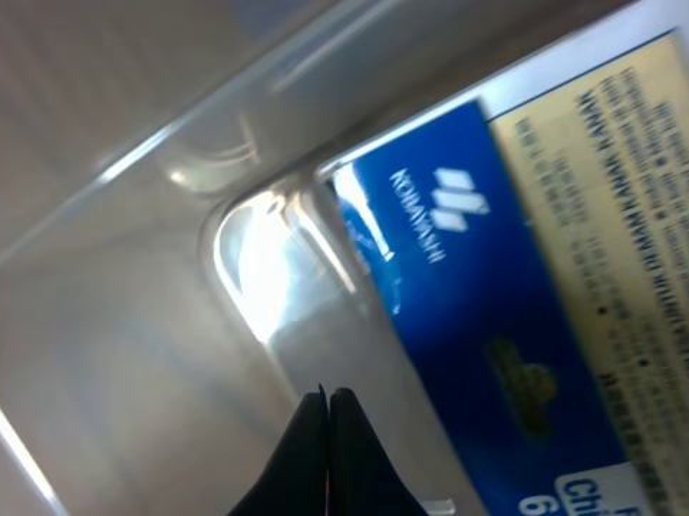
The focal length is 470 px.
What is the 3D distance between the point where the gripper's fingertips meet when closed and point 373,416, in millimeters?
40

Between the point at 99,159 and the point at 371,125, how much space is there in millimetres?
79

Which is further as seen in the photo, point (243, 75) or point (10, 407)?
point (10, 407)

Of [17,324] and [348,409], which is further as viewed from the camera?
[17,324]

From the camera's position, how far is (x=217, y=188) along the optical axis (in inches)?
4.91

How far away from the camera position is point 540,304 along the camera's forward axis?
0.261 ft

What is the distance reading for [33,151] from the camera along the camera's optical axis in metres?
0.14

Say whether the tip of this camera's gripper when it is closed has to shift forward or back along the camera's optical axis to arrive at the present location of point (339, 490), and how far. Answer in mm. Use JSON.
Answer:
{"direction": "back", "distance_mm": 37}

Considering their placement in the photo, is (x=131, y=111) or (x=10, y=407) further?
(x=10, y=407)

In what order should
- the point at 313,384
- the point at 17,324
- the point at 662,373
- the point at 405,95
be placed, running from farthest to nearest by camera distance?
1. the point at 17,324
2. the point at 313,384
3. the point at 405,95
4. the point at 662,373

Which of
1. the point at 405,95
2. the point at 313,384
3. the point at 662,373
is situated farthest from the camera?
the point at 313,384

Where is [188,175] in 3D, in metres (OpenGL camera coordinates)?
(-0.043, 0.023, -0.126)

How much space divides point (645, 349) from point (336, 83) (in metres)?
0.08

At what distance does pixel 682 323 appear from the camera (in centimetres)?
7.5

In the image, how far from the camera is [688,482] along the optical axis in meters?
0.08

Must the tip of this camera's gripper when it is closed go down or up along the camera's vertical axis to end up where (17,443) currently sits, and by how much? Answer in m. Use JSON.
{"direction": "down", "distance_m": 0.037}

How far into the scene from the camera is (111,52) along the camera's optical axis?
0.397 ft

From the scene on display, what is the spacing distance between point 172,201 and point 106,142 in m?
0.03

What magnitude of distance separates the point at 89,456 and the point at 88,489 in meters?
0.02

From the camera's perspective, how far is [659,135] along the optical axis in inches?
2.71

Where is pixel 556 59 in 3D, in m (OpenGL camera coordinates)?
(0.031, 0.029, -0.069)

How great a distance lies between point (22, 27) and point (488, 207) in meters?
0.14

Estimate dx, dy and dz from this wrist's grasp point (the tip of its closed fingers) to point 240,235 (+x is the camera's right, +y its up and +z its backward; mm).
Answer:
(-25, 41, -32)

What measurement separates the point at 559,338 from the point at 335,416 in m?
0.04

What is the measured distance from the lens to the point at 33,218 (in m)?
0.14

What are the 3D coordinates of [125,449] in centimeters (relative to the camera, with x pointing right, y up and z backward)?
(-7.7, -6.7, -16.0)

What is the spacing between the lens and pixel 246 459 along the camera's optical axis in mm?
148
